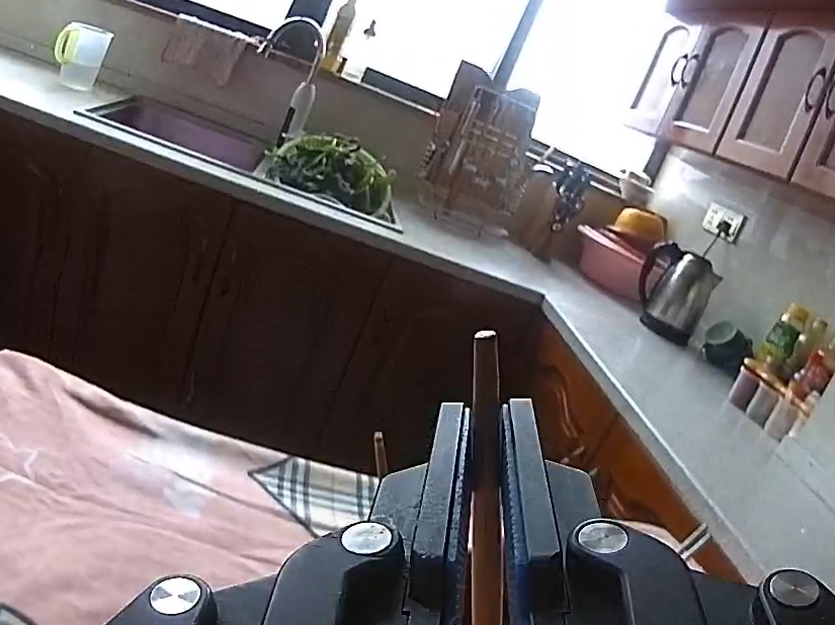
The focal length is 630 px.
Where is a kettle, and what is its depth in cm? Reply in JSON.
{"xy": [679, 295], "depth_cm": 154.2}
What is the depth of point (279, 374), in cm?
137.6
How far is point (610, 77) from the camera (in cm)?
208.0
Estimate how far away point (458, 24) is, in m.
1.94
